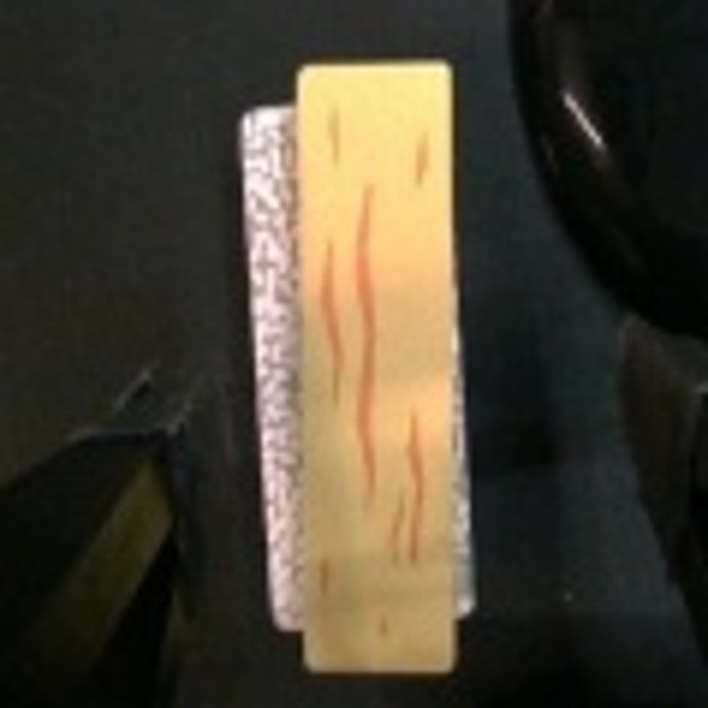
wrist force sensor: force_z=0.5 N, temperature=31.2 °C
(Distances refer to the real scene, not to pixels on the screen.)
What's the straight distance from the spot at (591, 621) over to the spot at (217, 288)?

0.093m

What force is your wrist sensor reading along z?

0.5 N

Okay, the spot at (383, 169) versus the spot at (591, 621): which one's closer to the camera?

the spot at (383, 169)

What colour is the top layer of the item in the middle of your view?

The top layer is yellow with orange streaks.

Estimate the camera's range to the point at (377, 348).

0.161m

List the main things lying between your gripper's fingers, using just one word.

Sushi

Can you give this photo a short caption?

Toy sushi on a dark surface

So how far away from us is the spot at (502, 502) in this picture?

0.194m

